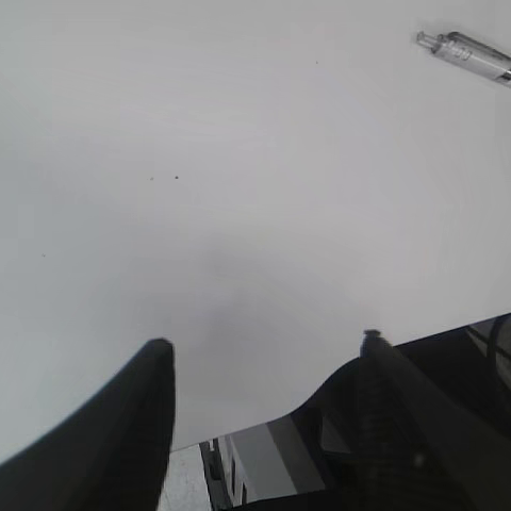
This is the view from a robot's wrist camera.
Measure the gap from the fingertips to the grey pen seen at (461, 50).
About 24.8 centimeters
